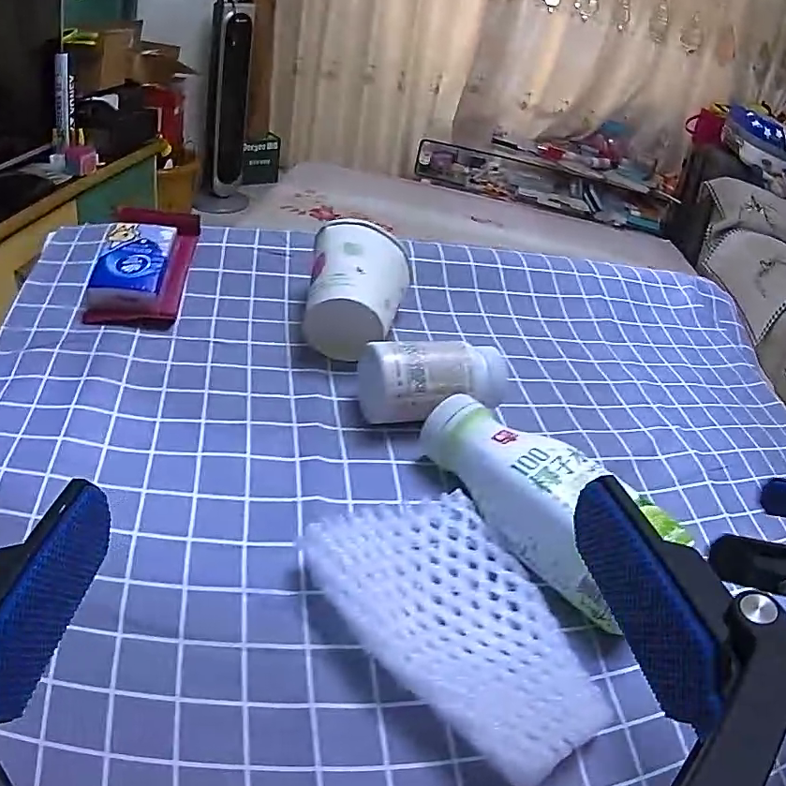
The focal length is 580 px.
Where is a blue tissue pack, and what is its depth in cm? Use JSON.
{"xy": [132, 272], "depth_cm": 38.9}
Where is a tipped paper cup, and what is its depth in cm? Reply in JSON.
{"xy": [355, 289], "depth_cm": 36.1}
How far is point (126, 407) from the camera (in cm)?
31.8
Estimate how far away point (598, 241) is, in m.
2.15
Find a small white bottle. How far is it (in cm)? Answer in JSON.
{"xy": [430, 379], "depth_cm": 31.5}
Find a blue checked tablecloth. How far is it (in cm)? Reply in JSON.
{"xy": [247, 462], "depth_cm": 29.6}
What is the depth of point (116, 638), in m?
0.20
